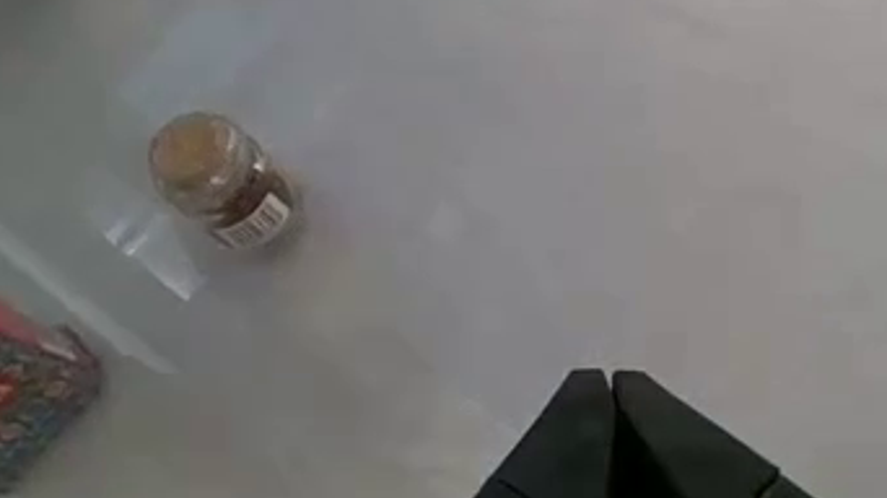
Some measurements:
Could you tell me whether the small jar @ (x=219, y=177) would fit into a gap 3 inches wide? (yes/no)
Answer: yes
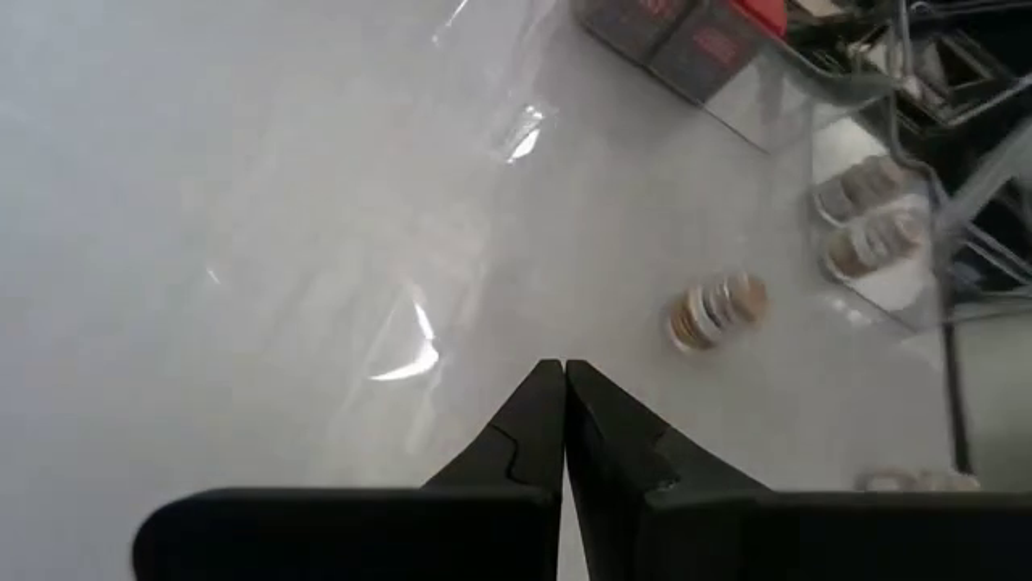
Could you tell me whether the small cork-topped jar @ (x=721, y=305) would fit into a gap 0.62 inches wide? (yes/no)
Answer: no
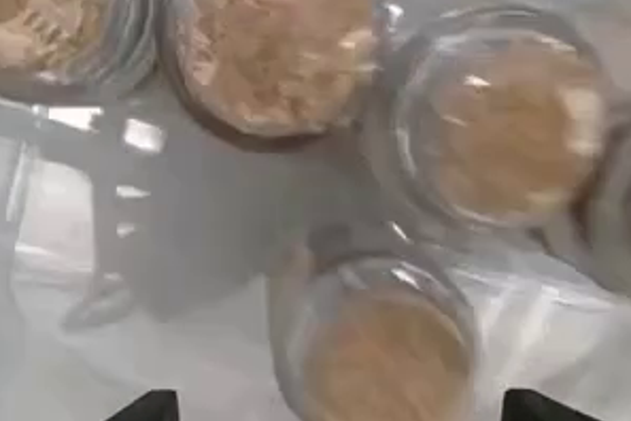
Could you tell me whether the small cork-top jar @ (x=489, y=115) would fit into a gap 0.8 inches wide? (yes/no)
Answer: no
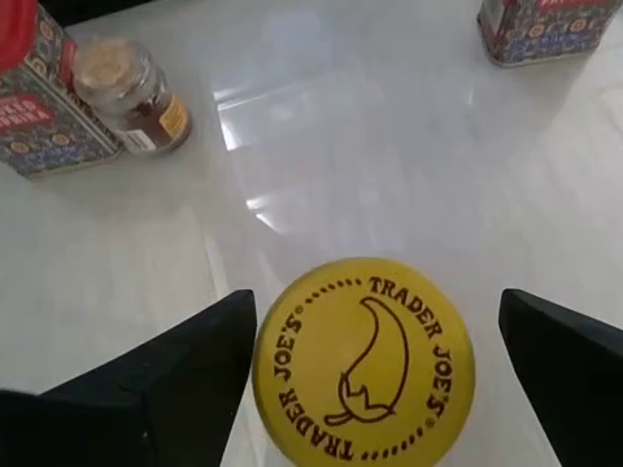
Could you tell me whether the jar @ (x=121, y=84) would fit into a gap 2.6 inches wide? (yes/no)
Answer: yes
